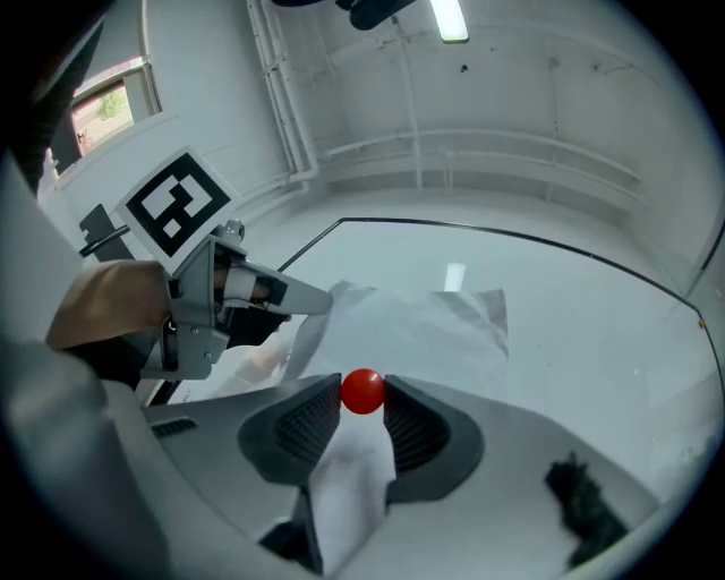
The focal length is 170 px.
**Question:** Point to any paper.
**Answer:** 425,329

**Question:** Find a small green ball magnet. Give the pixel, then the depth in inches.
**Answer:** not in this picture

